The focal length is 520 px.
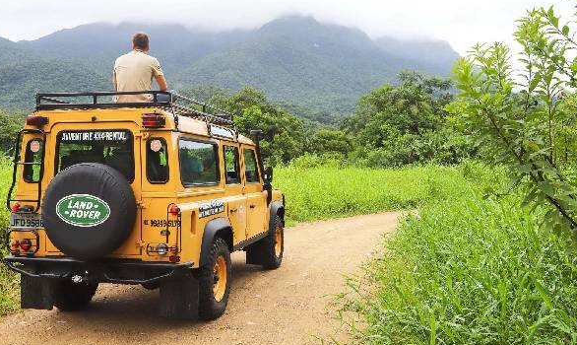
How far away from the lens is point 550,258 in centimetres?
415

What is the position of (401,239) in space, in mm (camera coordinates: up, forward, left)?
(-962, 7670, -1632)

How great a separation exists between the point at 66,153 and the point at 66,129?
237 millimetres

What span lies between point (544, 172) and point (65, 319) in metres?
4.90

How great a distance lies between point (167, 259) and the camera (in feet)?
15.8

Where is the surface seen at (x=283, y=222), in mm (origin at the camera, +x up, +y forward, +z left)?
(-807, 8511, 91)

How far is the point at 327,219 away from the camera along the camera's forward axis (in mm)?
14410

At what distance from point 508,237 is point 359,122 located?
133 feet

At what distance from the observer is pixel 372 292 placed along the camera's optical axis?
5.94 m

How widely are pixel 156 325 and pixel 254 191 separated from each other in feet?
8.54

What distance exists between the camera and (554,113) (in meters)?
2.47

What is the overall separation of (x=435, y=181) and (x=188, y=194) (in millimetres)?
12306

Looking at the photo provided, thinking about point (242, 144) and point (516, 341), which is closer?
point (516, 341)

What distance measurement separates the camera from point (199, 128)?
5.73m

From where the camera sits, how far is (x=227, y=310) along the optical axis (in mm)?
5838

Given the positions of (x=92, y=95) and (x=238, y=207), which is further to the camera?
(x=238, y=207)

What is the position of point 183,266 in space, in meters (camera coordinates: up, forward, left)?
(-0.86, 4.78, 0.96)

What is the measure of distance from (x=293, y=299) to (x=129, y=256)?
2.19m

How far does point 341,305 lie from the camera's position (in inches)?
229

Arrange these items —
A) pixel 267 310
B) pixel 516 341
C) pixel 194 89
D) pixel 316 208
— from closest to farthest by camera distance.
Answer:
1. pixel 516 341
2. pixel 267 310
3. pixel 316 208
4. pixel 194 89

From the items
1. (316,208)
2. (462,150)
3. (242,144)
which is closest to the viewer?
(242,144)

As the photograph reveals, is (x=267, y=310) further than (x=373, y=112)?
No

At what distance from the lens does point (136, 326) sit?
17.2 ft
